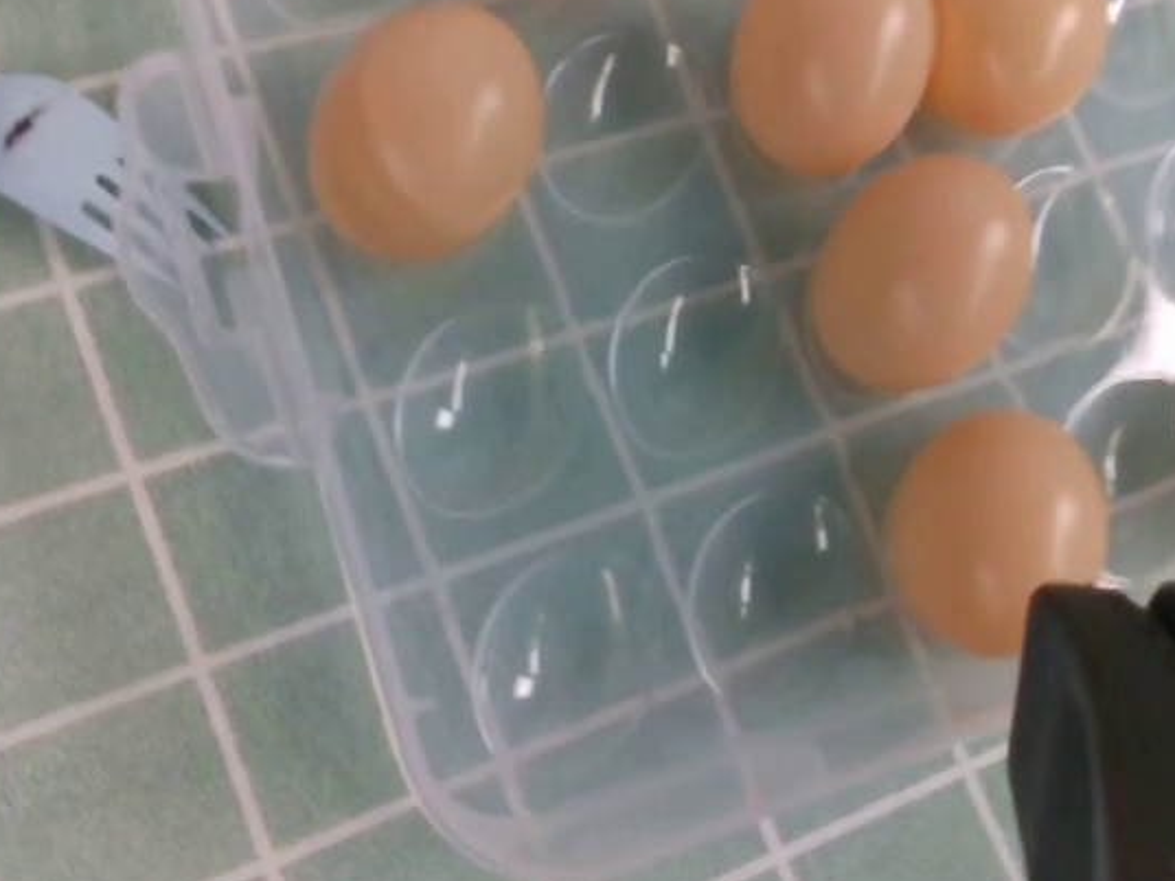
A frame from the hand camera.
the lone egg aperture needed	4.4 cm
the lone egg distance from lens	26.2 cm
